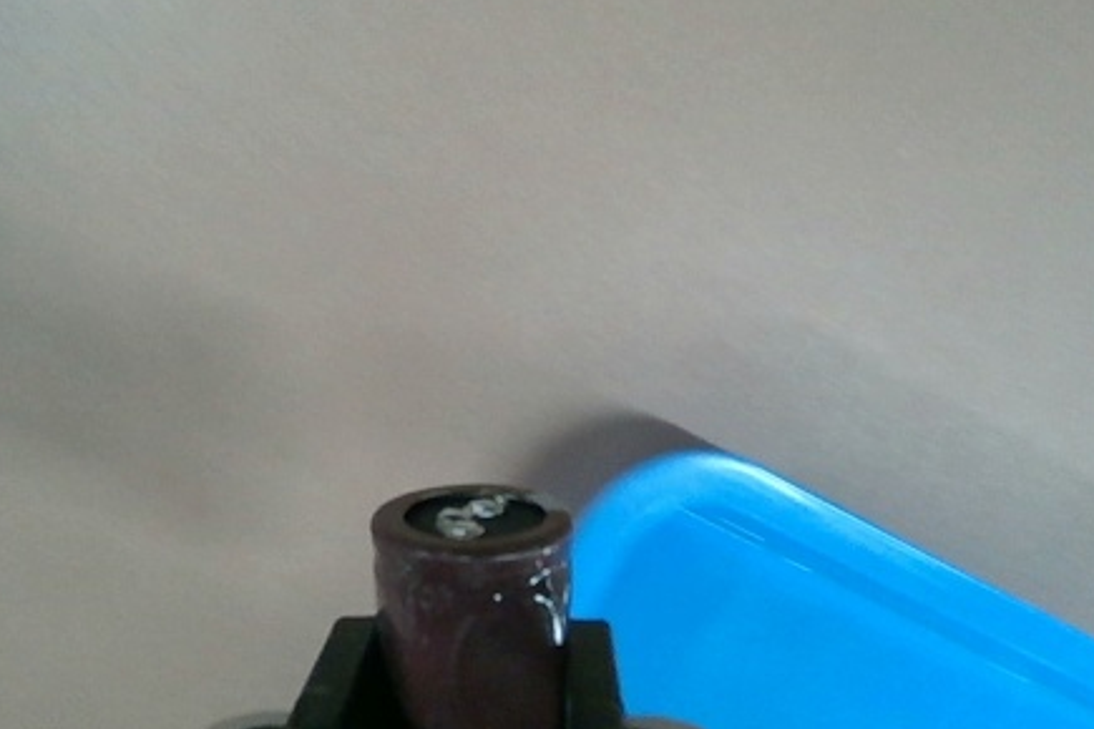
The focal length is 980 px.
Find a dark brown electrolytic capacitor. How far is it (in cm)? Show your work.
Pixel: (469, 556)
Opposite edges: (403, 710), (562, 710)
Size in pixels = 562 - 403 = 159 px
Actual size: about 2.2 cm
Depth = focal length * actual size / size in pixels = 980 * 2.2 / 159 = 13.6 cm
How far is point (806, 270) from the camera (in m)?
0.285
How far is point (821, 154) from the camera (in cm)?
28.1
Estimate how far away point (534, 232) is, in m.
0.271
